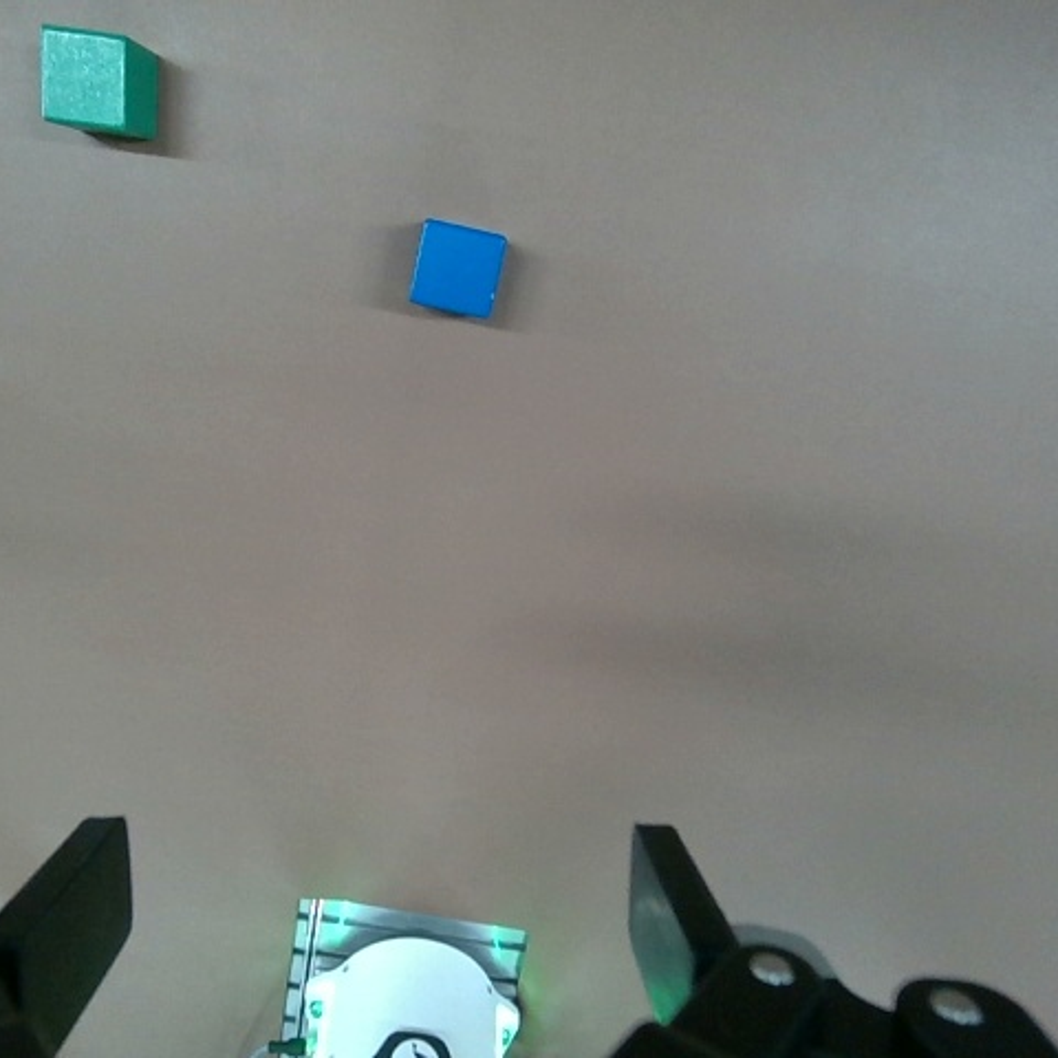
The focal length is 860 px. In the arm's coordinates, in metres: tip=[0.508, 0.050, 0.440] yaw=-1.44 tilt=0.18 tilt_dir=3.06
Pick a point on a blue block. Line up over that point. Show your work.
Blue block: at (457, 258)
Spot straight below the gripper: (448, 432)
Offset right in the picture ≈ 0.007 m
Offset up in the picture ≈ 0.113 m
Picture right, in the arm's axes = (cos(yaw), sin(yaw)) = (cos(-1.44), sin(-1.44)) = (0.130, -0.991)
Picture up, in the arm's axes = (-sin(yaw), cos(yaw)) = (0.991, 0.130)
Move = offset right × picture right + offset up × picture up = 0.007 × (0.130, -0.991) + 0.113 × (0.991, 0.130) = (0.113, 0.008) m
New position = tip + move = (0.508, 0.050) + (0.113, 0.008) = (0.621, 0.058) m
Distance to move = √(0.113² + 0.008²) = 0.113 m
Already lined up (within 0.02 m)? 0.113 ≥ 0.02, so no
